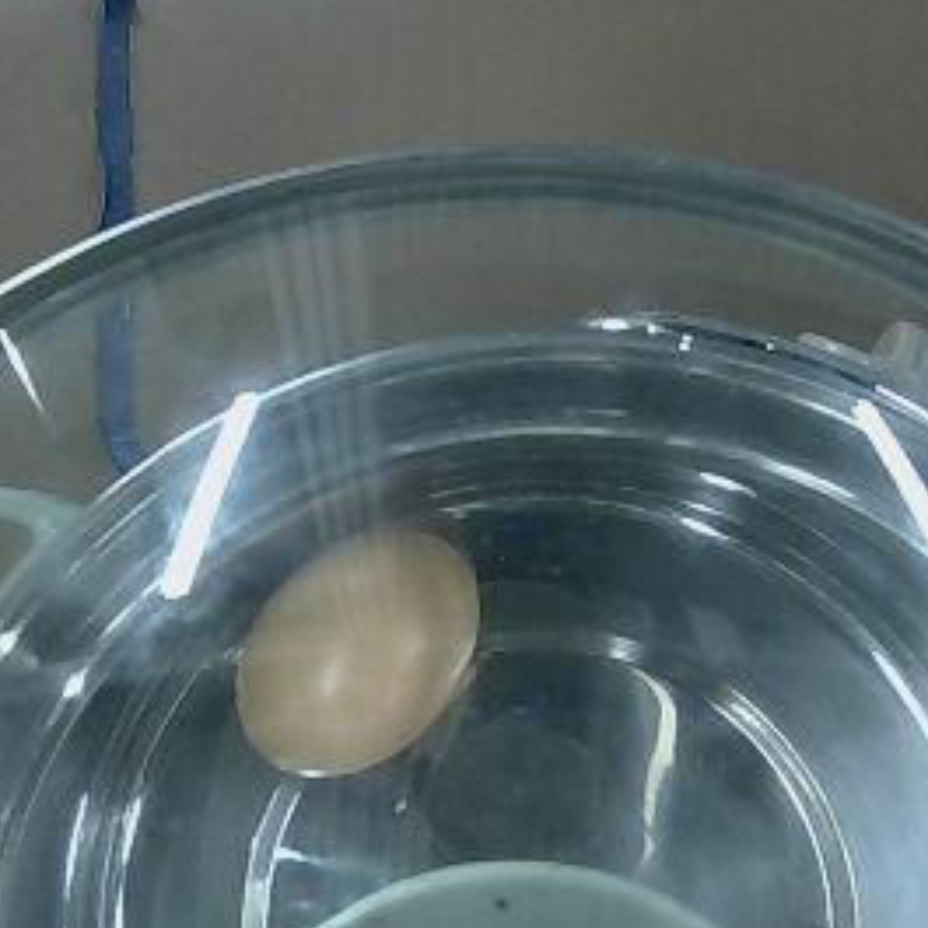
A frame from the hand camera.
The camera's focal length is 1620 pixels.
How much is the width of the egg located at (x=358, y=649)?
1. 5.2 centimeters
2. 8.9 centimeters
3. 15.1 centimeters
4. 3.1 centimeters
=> 1. 5.2 centimeters
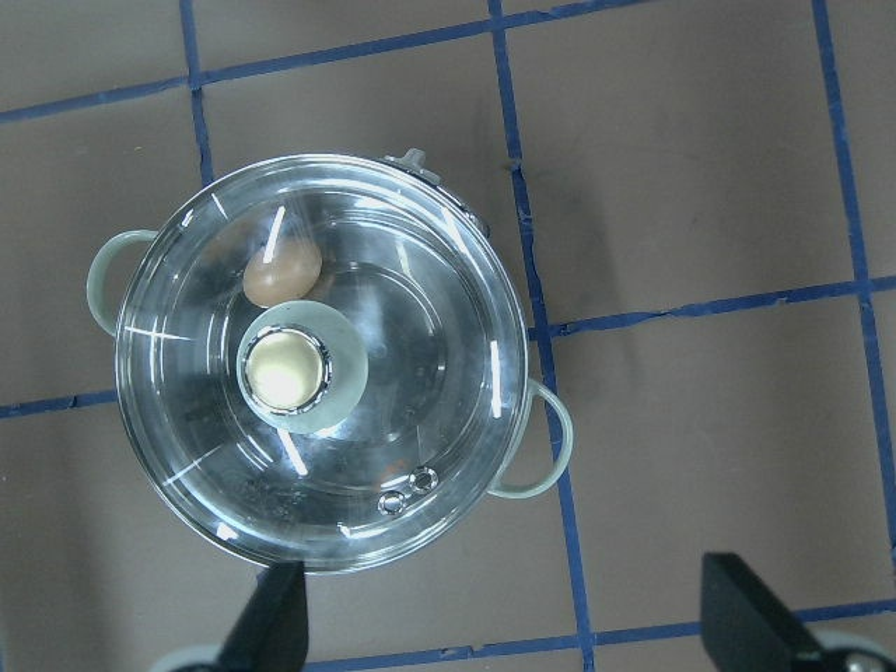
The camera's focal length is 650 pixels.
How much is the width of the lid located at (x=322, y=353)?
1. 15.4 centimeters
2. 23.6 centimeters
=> 2. 23.6 centimeters
